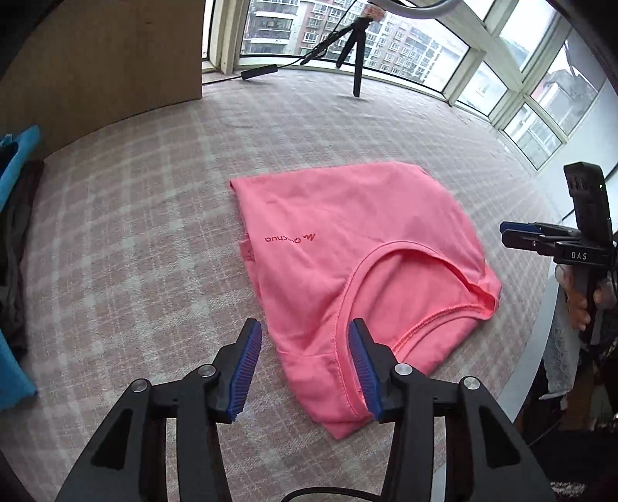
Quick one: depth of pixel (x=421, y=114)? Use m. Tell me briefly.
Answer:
Along the camera's viewing axis, pixel (x=421, y=114) is 0.487 metres out.
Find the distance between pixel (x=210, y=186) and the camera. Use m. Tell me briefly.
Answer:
Relative to the camera, pixel (x=210, y=186) sits at a depth of 0.212 metres.
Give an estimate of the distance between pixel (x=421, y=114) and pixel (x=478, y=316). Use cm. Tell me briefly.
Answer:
The actual distance between pixel (x=421, y=114) and pixel (x=478, y=316) is close to 55.1 centimetres.
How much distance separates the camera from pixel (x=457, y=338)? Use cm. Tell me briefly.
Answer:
Pixel (x=457, y=338) lies at roughly 18.3 centimetres from the camera.
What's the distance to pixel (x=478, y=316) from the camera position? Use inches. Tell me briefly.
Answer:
The camera sees pixel (x=478, y=316) at a depth of 7.7 inches.
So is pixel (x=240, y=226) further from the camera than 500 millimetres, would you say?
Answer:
no
